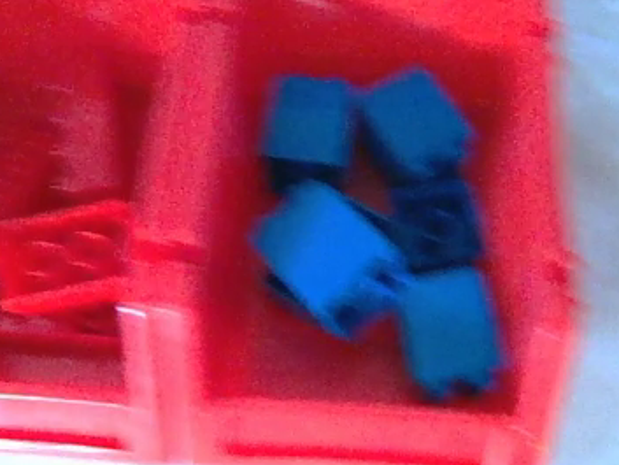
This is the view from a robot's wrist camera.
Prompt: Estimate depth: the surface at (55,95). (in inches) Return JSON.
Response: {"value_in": 11.7}

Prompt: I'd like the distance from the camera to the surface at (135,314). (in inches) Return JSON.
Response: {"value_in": 7.9}

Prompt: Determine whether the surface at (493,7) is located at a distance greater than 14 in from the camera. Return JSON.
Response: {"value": false}

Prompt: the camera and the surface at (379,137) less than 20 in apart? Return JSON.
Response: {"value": true}

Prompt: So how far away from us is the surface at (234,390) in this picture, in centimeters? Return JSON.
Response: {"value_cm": 24.4}

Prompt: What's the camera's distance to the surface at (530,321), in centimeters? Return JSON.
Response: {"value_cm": 20.4}

